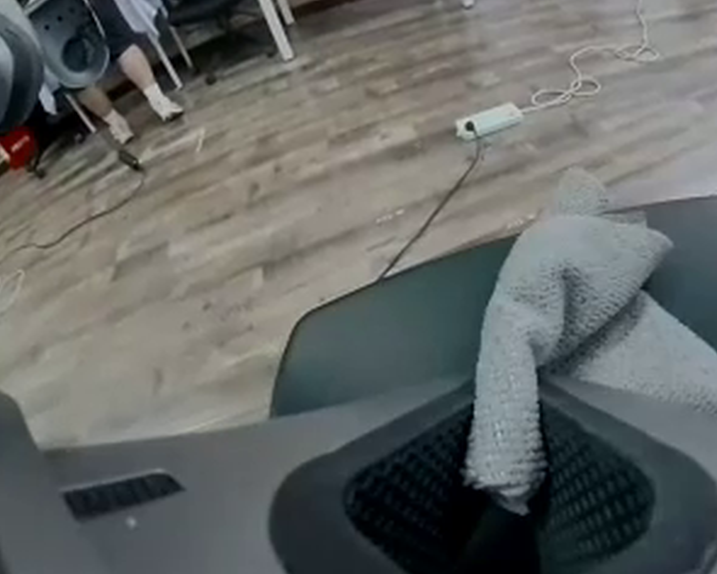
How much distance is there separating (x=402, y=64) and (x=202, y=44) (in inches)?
66.18

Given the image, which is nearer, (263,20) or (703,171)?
(703,171)

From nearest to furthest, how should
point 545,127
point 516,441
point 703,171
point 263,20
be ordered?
point 516,441, point 703,171, point 545,127, point 263,20

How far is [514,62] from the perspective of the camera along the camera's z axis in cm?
124.3

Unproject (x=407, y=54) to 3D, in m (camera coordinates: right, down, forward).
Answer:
(0.159, -1.081, 1.532)

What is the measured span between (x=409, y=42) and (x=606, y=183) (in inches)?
52.32

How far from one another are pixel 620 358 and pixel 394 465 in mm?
78

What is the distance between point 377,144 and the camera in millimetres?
1225

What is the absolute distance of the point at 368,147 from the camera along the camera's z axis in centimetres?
123.8

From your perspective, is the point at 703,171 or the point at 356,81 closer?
the point at 703,171

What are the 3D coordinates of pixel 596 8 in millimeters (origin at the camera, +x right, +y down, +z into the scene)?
(1178, -1505, 1307)

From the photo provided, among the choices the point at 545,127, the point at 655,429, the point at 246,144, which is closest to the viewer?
the point at 655,429

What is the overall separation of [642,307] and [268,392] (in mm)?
892

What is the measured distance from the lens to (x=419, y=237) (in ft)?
3.144

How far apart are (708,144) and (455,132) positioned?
85.2 centimetres

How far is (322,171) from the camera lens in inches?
49.29

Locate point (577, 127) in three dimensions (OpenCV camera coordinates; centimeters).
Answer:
(66.8, -49.6, 93.7)

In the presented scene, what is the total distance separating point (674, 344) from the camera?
0.093 metres

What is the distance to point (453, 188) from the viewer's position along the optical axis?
1.001 metres

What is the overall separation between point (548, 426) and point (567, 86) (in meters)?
1.414

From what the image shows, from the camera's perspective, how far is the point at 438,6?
1.778m

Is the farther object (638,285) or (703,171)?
(703,171)

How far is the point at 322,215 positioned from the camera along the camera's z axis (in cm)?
113.8
